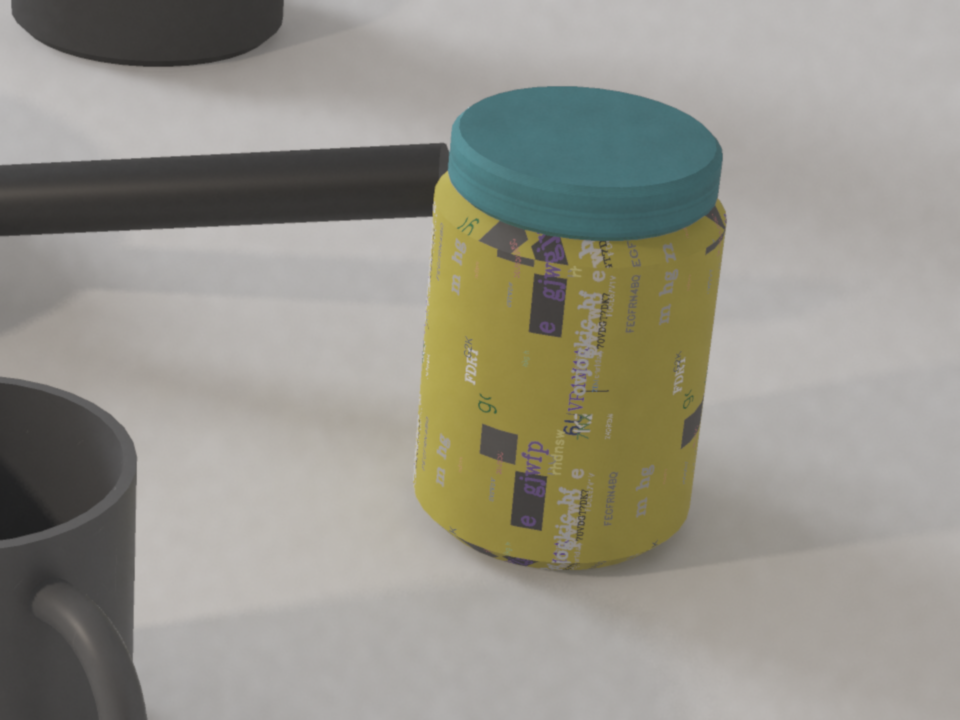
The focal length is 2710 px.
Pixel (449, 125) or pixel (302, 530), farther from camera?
Pixel (449, 125) is farther.
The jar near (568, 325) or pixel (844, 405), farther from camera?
Pixel (844, 405) is farther.
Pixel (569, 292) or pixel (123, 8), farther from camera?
Pixel (123, 8) is farther.
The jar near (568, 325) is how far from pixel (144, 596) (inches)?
~5.2 inches
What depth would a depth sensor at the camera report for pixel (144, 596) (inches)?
27.8 inches.
